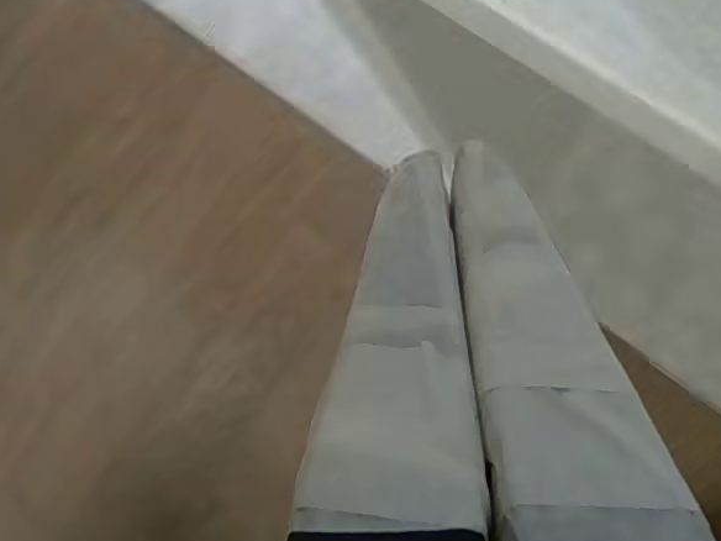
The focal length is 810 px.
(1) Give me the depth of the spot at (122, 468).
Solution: Maybe 117.9cm.
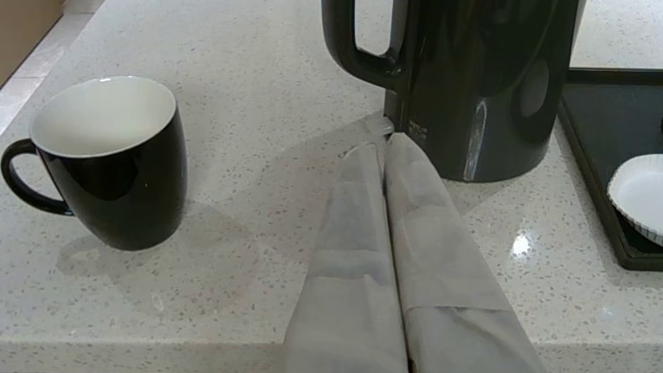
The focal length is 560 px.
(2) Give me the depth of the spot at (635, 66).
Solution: Maybe 56.6cm.
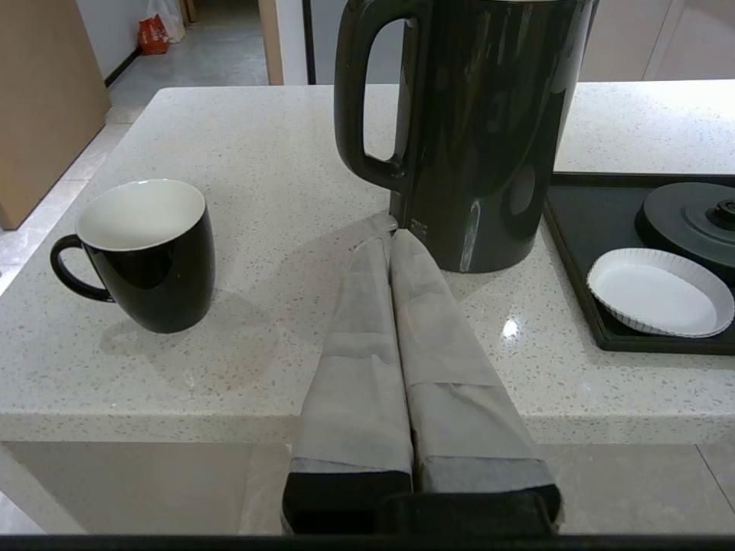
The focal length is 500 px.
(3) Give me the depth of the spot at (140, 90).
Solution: Maybe 274.7cm.
